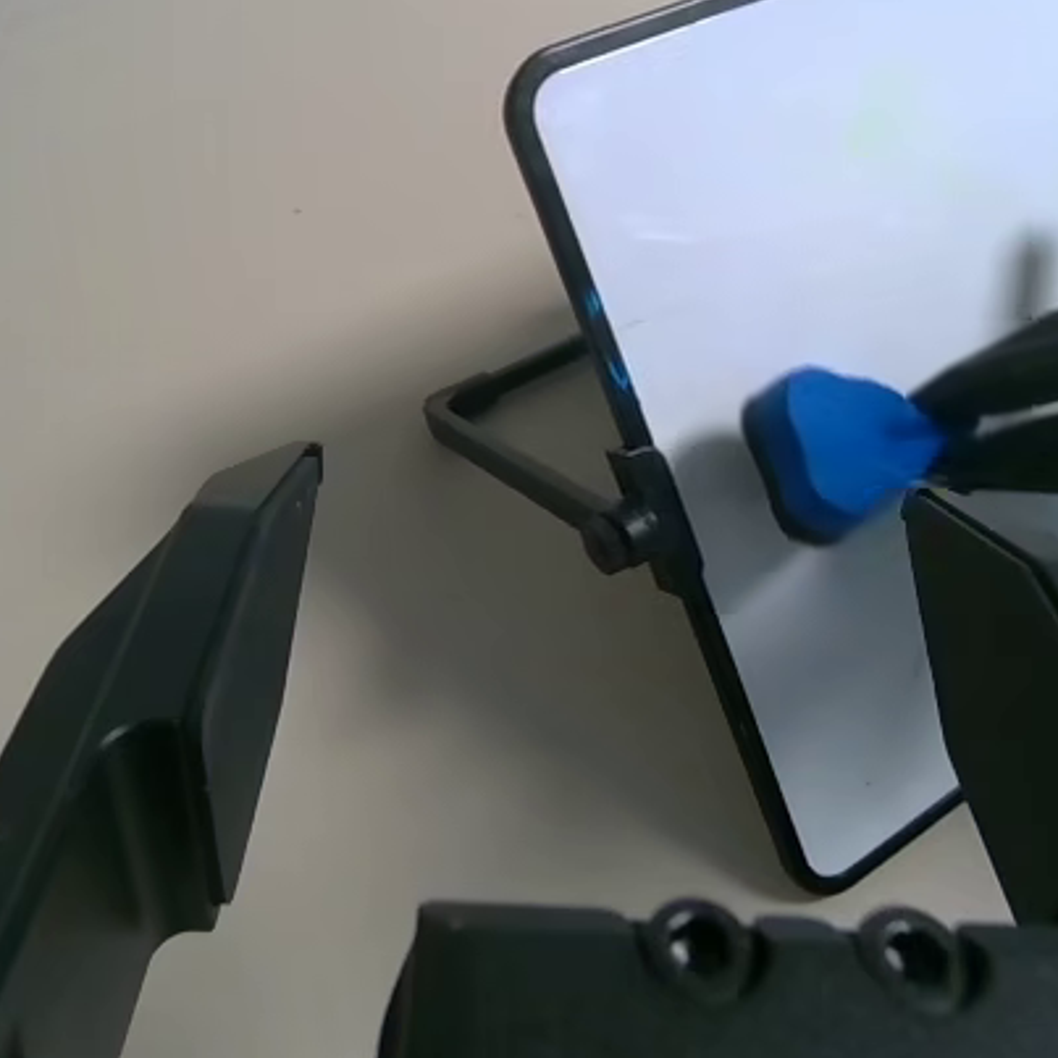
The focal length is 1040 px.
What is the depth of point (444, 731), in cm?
27.7
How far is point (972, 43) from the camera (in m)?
0.244
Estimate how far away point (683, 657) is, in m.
0.293
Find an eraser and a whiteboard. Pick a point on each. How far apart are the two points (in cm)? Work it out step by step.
Eraser: pixel (841, 450), depth ≈ 23.1 cm
Whiteboard: pixel (922, 185), depth ≈ 24.4 cm
Difference in the image plane ≈ 6.7 cm
Depth difference = 24.4 - 23.1 = 1.3 cm
Distance = √(difference in the image plane² + depth difference²) = √(6.7² + 1.3²) = 6.8 cm
